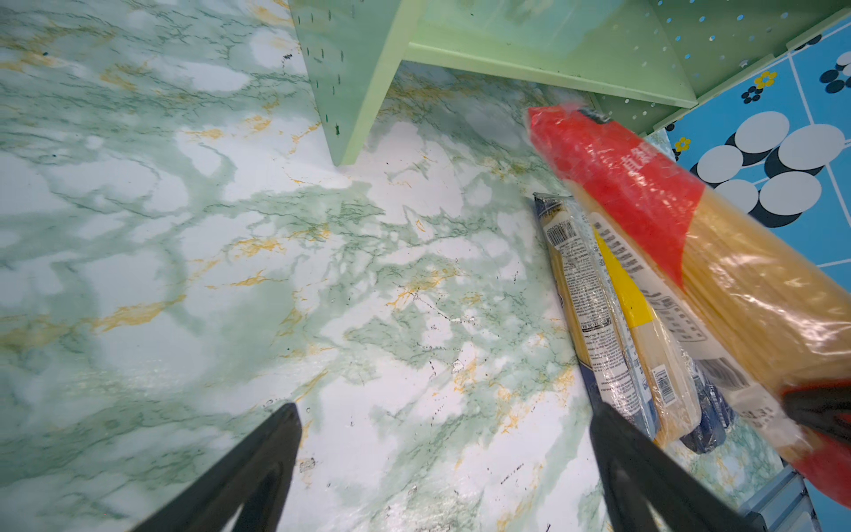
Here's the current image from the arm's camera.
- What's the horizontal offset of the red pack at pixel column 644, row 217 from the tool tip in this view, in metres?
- 0.124 metres to the right
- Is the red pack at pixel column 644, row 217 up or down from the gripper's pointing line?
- up
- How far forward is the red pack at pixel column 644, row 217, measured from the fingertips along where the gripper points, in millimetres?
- 106 millimetres
